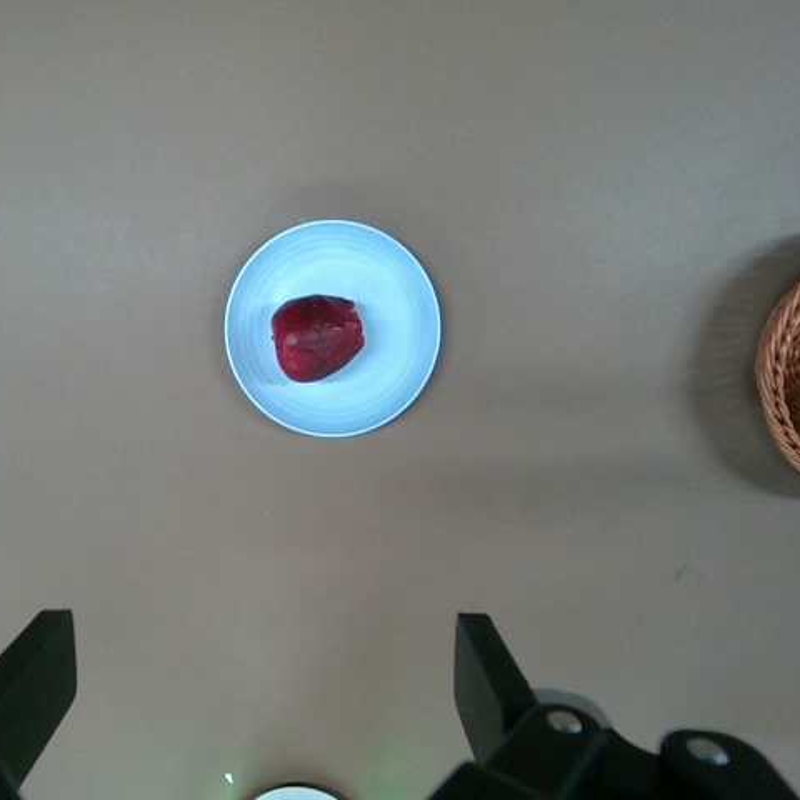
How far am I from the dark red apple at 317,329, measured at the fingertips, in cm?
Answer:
About 40.3 cm.
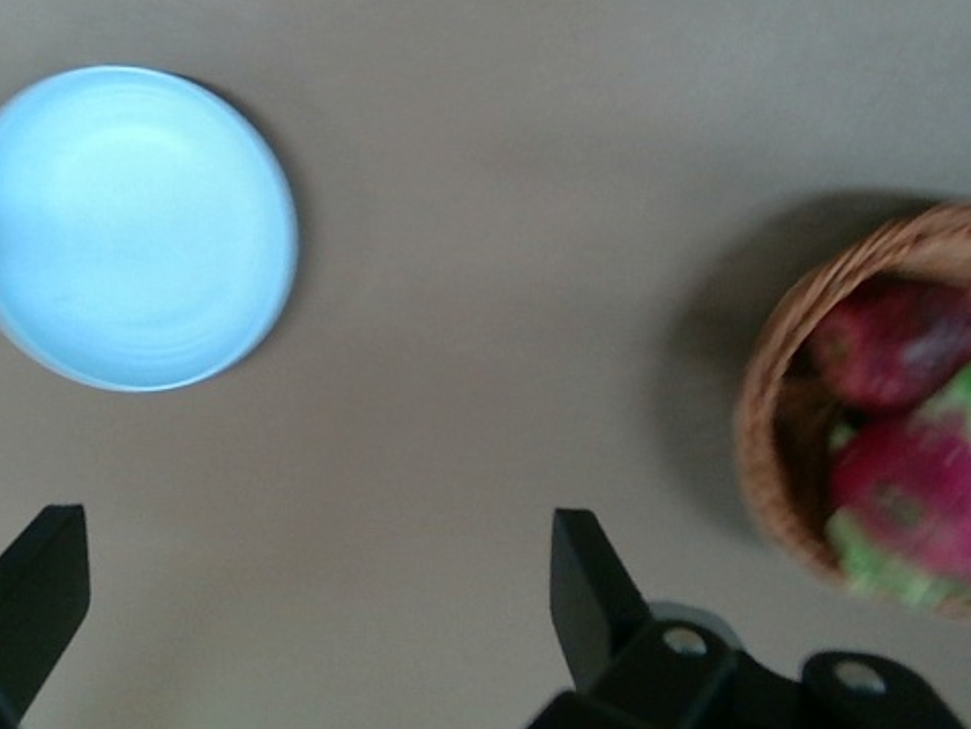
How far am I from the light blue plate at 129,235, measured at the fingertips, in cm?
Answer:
About 35.9 cm.
